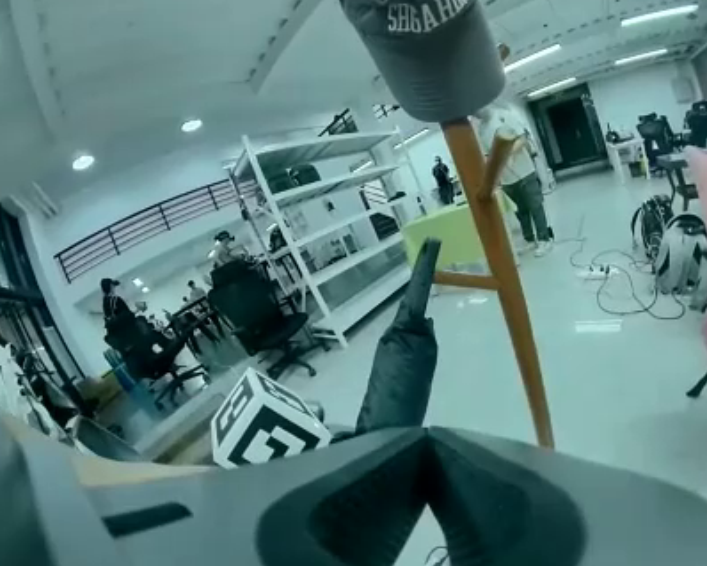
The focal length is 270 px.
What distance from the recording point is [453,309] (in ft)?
6.666

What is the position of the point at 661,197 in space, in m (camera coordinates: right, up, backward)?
(2.007, 0.638, -1.014)

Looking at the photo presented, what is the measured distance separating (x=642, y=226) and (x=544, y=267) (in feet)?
2.778

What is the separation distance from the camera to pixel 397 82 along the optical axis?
0.224 metres

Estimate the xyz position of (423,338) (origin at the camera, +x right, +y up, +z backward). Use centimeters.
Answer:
(6.7, -5.4, -25.1)

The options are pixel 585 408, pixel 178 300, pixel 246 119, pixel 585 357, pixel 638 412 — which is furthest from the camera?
pixel 178 300

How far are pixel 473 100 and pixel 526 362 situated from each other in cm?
30.7

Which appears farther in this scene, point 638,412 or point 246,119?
point 246,119

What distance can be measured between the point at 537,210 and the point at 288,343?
2661 millimetres

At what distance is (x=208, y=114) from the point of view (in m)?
2.763

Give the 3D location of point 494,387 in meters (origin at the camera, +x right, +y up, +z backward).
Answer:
(0.643, -0.500, -1.083)

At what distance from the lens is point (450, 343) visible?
1631mm

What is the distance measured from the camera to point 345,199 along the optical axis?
5.209m

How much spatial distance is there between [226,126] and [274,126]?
2.283 feet

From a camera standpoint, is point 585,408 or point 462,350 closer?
point 585,408

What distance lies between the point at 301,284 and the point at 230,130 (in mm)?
2383

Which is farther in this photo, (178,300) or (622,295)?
(178,300)

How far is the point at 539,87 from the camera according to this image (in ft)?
12.081

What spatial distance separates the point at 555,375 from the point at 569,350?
179 mm

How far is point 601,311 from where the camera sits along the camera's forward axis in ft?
3.460

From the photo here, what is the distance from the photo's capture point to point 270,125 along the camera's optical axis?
353.2cm

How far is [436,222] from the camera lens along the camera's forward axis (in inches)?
80.58

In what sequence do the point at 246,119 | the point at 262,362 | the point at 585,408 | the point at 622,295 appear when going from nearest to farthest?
the point at 585,408 → the point at 622,295 → the point at 262,362 → the point at 246,119
